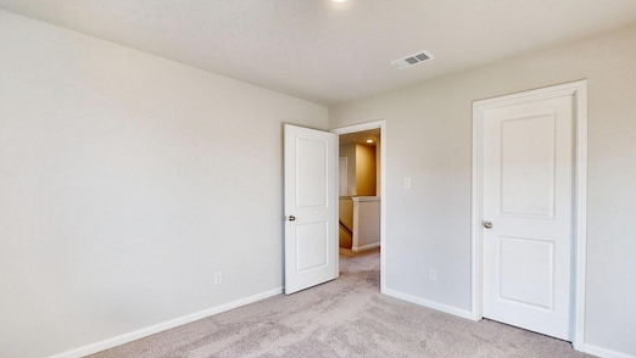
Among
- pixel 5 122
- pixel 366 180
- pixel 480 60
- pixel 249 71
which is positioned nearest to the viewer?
pixel 5 122

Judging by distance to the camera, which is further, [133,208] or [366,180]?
[366,180]

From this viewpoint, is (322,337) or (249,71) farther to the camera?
(249,71)

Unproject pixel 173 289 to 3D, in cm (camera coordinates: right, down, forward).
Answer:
(-122, 96, 271)

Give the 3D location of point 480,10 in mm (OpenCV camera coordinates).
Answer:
(988, -1014, 1777)

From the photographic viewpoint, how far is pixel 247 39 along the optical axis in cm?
229

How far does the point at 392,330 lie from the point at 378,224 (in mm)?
3772

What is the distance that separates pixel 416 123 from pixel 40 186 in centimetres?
300

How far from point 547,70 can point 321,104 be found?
240cm

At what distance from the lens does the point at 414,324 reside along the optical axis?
2.53 meters

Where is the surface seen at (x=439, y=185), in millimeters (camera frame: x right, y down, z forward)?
(1188, 68, 2833)

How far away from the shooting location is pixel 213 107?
2.98 metres

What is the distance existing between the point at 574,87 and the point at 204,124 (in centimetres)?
303

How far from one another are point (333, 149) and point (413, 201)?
1.30 meters

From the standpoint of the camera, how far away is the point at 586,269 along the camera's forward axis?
1.97 metres

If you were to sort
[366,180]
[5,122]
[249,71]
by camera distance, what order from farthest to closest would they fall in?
[366,180] → [249,71] → [5,122]

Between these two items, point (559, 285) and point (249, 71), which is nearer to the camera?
point (559, 285)

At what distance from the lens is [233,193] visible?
3.10 m

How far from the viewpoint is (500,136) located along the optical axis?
2.48 m

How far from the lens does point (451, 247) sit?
273 centimetres

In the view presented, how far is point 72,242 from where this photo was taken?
89.0 inches

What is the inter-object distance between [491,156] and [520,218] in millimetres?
578

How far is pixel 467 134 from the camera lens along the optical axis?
2.65m
